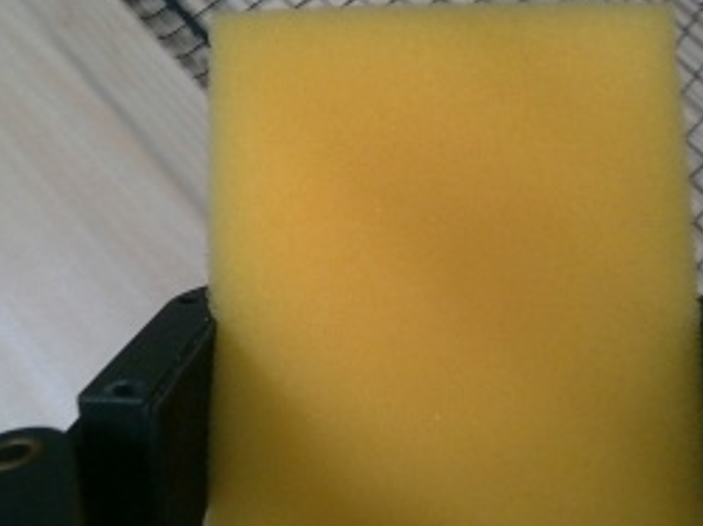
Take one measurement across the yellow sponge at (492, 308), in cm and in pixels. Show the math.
True size ≈ 6.5 cm
Opposite edges: (212, 308), (695, 308)
Apparent size = 695 − 212 = 483 px
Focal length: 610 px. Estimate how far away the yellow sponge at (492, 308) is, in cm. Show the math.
Distance = focal length × true size / apparent size = 610 × 6.5 / 483 = 8.2 cm
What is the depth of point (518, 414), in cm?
7.9
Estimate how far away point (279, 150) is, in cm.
8.2
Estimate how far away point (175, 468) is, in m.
0.070
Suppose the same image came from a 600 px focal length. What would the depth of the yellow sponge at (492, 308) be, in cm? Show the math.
Distance = focal length × true size / apparent size = 600 × 6.5 / 483 = 8.1 cm
